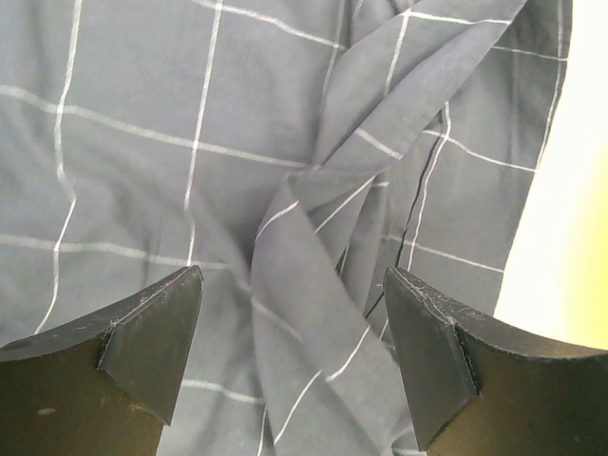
the point at <324, 287> depth value (mm) ... 227
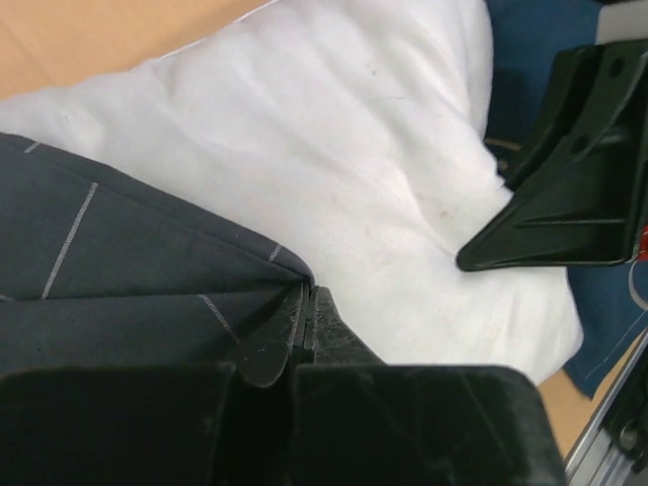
the point at <459, 185> depth value (mm) ... 195
